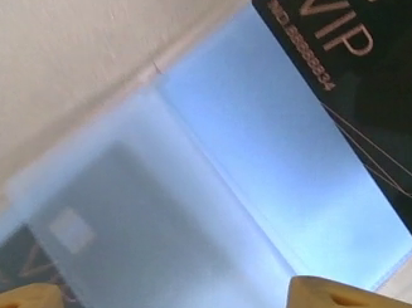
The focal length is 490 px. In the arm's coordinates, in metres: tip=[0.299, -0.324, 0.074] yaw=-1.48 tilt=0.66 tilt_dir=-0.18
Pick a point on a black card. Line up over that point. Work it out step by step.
Black card: pixel (398, 87)
Going straight down, the gripper lands at: (134, 268)
Error right in the image ≈ 0.051 m
Error up in the image ≈ 0.044 m
Image right, in the arm's axes = (cos(yaw), sin(yaw)) = (cos(-1.48), sin(-1.48)) = (0.091, -0.996)
Image up, in the arm's axes = (-sin(yaw), cos(yaw)) = (0.996, 0.091)
Move = error right * image right + error up * image up = 0.051 * (0.091, -0.996) + 0.044 * (0.996, 0.091) = (0.048, -0.047) m
Target = tip + move = (0.299, -0.324) + (0.048, -0.047) = (0.347, -0.371) m
Distance to move = sqrt(0.048^2 + (-0.047)^2) = 0.067 m
Lined up before the move (within 0.02 m)? 0.067 >= 0.02, so no
